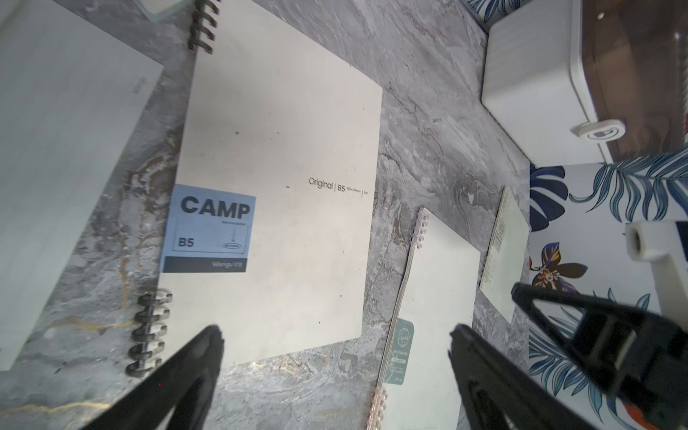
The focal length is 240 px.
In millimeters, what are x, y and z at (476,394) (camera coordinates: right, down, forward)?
(48, 63, 84)

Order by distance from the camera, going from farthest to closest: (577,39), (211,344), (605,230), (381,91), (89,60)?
(605,230) → (577,39) → (381,91) → (89,60) → (211,344)

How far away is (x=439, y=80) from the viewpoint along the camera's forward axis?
14.44 inches

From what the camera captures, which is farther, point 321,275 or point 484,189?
point 484,189

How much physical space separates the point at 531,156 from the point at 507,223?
0.602ft

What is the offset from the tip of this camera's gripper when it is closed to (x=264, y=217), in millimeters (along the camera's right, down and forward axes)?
(-62, -40, 106)

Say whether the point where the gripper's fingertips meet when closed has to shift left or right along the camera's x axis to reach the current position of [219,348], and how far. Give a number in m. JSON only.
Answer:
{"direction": "left", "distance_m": 0.046}

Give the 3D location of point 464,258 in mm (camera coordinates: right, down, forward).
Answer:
(205, 85, 394)

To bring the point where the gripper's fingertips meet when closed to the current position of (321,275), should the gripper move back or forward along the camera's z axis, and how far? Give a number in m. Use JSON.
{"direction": "forward", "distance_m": 0.134}

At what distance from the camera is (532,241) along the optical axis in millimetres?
634

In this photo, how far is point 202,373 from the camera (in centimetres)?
8.0

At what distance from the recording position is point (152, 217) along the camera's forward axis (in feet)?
0.519

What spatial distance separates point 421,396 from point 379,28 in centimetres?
44.4

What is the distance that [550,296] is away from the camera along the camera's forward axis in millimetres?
218

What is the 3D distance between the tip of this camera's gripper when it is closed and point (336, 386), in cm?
18.9

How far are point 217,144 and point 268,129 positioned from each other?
44 millimetres

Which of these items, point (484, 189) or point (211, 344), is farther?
point (484, 189)

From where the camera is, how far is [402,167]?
31.2 centimetres

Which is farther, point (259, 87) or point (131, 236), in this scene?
point (259, 87)

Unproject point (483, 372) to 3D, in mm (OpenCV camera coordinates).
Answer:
(48, 52, 80)

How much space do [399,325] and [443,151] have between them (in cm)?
24.4

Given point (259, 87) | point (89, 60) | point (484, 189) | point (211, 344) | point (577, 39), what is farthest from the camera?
point (484, 189)

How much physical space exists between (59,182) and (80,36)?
0.082 metres

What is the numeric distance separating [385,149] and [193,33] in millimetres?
209

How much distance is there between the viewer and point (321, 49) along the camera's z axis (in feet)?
0.792

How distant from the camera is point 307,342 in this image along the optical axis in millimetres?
221

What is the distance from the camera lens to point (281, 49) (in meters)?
0.215
